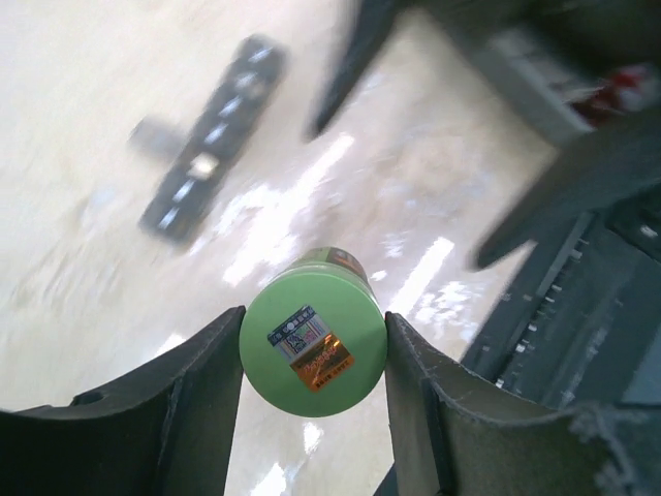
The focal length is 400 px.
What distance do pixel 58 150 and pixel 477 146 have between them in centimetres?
39.1

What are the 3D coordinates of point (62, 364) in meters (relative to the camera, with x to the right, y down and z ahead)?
(-0.223, 0.092, 0.324)

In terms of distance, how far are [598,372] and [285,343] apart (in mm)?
378

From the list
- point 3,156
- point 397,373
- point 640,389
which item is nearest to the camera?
point 397,373

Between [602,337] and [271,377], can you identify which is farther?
[602,337]

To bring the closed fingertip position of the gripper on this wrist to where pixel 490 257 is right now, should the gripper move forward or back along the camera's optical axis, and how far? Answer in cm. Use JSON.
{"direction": "forward", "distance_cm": 2.0}

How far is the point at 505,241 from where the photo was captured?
0.530 ft

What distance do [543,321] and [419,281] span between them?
13.0cm

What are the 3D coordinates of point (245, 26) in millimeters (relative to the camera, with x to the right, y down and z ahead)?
(-89, -219, 388)

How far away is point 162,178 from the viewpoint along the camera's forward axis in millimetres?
356

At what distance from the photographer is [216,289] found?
0.350 metres

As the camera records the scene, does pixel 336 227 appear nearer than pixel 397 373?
No

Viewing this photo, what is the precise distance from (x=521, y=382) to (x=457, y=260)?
0.128 m

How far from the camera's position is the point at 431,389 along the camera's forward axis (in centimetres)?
7.9

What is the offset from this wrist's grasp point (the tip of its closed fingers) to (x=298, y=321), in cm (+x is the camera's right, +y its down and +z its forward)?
(-0.4, -0.2, -1.8)

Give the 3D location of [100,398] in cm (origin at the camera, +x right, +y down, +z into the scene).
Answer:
(-4.1, 2.5, 6.9)

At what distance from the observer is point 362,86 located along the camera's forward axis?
39.7 cm

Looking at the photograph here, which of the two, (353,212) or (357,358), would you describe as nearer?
(357,358)

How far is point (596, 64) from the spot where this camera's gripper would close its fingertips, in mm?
149

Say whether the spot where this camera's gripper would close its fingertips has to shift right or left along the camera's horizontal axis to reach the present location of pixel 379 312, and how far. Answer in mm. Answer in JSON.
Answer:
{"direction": "right", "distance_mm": 22}

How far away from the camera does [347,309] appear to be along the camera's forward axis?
13.0cm

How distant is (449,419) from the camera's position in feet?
0.212

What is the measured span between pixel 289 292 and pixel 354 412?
25.9 centimetres

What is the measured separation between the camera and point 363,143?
0.389 metres

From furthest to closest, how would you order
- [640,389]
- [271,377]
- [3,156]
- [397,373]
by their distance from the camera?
[640,389], [3,156], [271,377], [397,373]

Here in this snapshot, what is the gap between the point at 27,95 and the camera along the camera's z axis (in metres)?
0.349

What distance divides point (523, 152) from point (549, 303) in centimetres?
15.6
